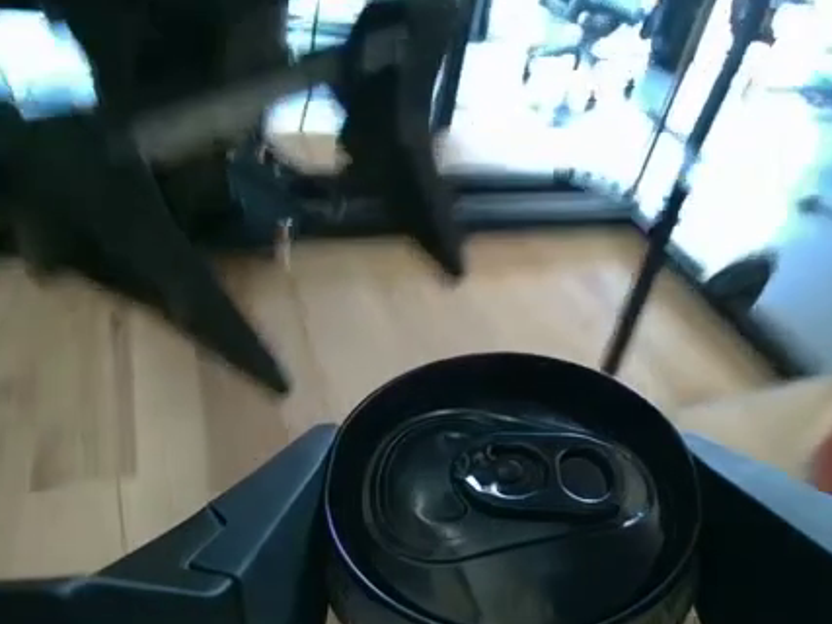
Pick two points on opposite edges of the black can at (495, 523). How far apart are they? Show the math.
True span: about 4.9 cm
Edges: (328, 523), (698, 523)
Apparent span = 698 - 328 = 370 px
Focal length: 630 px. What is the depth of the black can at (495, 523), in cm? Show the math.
Depth = focal length * true span / apparent span = 630 * 4.9 / 370 = 8.3 cm
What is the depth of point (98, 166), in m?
0.147
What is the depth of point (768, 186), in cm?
301.2
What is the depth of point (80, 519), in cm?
27.2
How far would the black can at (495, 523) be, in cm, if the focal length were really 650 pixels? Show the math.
Depth = focal length * true span / apparent span = 650 * 4.9 / 370 = 8.6 cm
